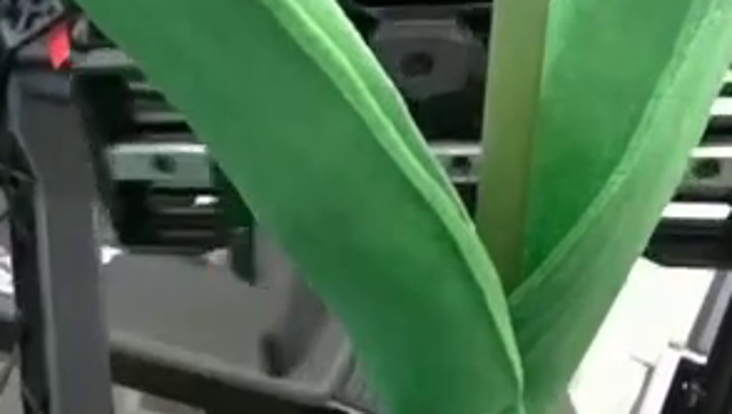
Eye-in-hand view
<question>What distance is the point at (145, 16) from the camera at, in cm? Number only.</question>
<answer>7.8</answer>
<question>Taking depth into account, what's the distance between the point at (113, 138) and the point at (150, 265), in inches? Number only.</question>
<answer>31.1</answer>
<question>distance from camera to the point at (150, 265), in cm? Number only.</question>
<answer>98.8</answer>
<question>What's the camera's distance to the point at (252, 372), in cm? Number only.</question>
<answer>74.2</answer>
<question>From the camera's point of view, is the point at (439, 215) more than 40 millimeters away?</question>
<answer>yep</answer>
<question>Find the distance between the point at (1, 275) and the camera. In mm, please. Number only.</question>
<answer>812</answer>
